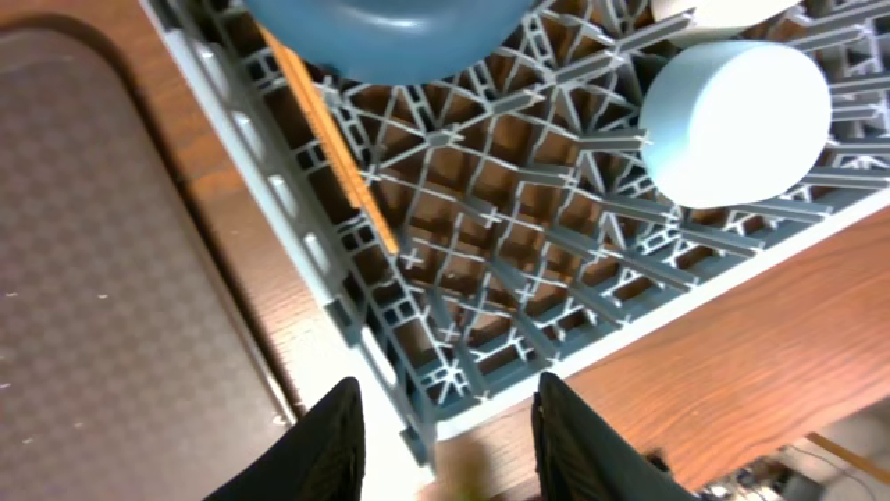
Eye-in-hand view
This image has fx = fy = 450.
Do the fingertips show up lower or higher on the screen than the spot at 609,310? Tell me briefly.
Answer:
The fingertips are lower in the picture.
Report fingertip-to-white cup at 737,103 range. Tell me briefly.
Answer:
Approximately 287 millimeters.
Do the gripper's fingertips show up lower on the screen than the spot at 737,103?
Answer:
Yes.
